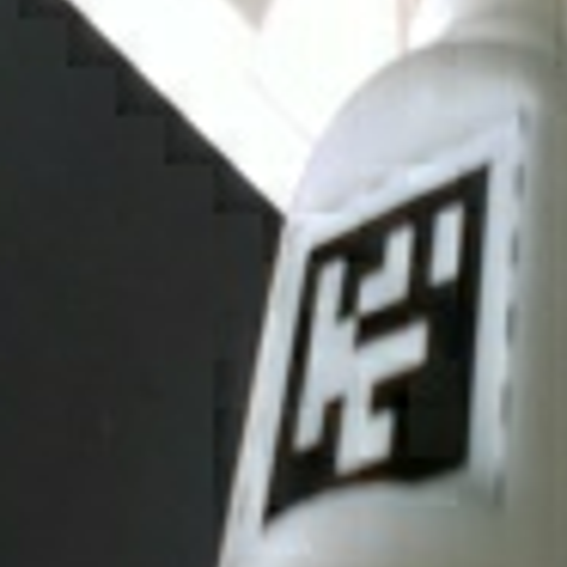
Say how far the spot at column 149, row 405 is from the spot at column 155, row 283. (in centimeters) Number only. 2.6
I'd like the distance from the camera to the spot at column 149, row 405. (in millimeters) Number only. 279
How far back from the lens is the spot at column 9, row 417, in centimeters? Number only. 28.9
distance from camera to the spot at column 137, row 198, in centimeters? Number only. 25.4
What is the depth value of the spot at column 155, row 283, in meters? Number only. 0.263
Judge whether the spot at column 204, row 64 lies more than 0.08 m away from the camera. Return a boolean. True
